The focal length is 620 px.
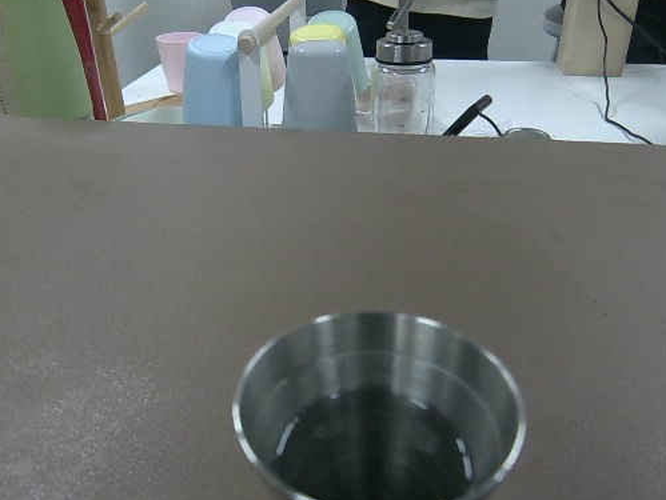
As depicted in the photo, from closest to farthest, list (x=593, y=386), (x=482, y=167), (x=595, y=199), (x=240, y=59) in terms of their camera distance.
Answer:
(x=593, y=386), (x=595, y=199), (x=482, y=167), (x=240, y=59)

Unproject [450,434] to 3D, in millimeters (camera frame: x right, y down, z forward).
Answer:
(22, 34, 115)

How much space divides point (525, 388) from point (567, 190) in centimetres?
21.2

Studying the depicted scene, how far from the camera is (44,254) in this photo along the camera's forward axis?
367mm

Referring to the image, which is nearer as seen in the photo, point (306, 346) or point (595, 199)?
point (306, 346)

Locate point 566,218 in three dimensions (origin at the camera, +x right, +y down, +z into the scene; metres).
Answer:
(0.149, -0.020, 0.399)

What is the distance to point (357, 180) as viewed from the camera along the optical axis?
1.483ft

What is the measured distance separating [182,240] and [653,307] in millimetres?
264

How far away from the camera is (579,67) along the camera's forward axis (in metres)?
1.053

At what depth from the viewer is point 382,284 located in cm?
33.7

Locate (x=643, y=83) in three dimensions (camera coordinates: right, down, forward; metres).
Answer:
(0.505, -0.271, 1.019)

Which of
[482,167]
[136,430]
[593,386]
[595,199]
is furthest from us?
[482,167]

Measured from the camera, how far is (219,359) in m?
0.285

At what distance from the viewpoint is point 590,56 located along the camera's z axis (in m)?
1.039

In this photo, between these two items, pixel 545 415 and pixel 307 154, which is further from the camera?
pixel 307 154

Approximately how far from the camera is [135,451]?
0.784ft

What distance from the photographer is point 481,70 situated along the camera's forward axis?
3.598ft

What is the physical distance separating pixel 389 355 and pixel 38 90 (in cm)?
59.2

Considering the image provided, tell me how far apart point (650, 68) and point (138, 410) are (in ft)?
3.648

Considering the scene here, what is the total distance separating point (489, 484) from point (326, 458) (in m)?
0.035

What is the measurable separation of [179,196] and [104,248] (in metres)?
0.076

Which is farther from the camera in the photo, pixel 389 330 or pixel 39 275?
pixel 39 275

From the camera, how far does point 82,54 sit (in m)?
0.674
